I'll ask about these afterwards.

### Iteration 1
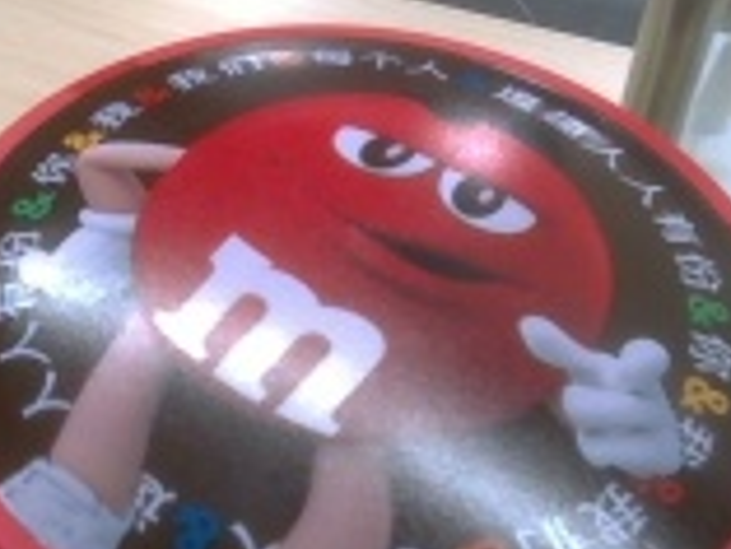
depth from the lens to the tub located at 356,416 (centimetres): 7.1
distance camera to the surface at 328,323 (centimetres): 7.6
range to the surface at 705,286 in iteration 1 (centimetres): 8.6

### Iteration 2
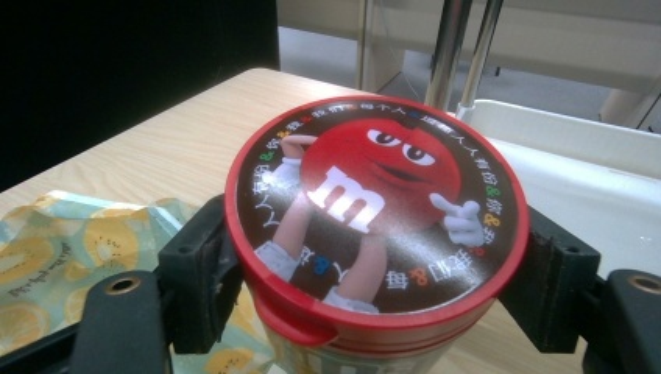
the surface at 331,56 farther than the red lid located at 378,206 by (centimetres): 216.5
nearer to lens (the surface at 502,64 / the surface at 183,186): surface at 183,186
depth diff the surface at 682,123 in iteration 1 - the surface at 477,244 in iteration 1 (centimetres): 11.3
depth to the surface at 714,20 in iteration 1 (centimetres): 18.2

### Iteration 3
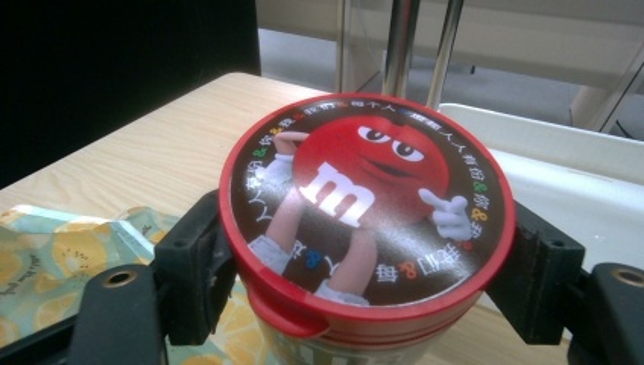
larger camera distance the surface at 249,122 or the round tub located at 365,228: surface at 249,122
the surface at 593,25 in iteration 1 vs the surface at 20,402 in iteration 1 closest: surface at 20,402 in iteration 1

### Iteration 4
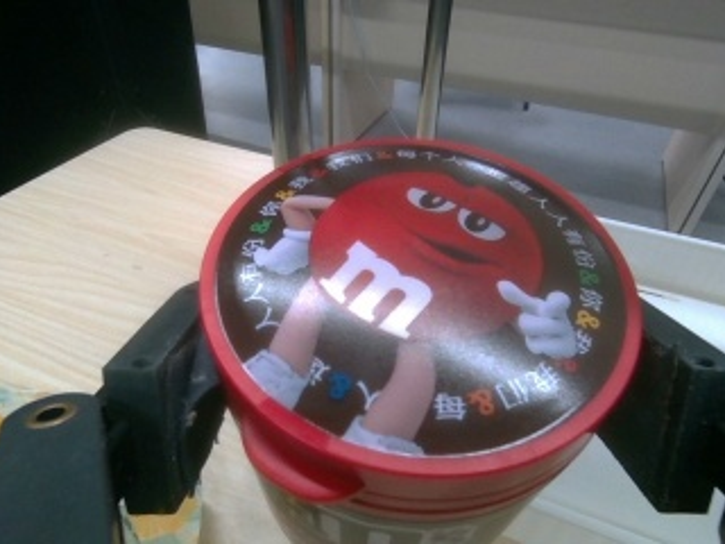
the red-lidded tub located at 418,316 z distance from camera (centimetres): 7.2
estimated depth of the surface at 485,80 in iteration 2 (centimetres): 197.0
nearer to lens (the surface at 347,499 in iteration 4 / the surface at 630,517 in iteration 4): surface at 347,499 in iteration 4
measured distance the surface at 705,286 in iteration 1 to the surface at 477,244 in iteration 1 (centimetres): 1.9
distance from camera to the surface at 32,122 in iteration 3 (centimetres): 81.9
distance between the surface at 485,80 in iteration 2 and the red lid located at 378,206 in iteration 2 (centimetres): 218.9
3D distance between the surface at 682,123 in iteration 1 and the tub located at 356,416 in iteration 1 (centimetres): 14.3
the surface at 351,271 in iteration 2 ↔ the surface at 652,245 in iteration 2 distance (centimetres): 32.0
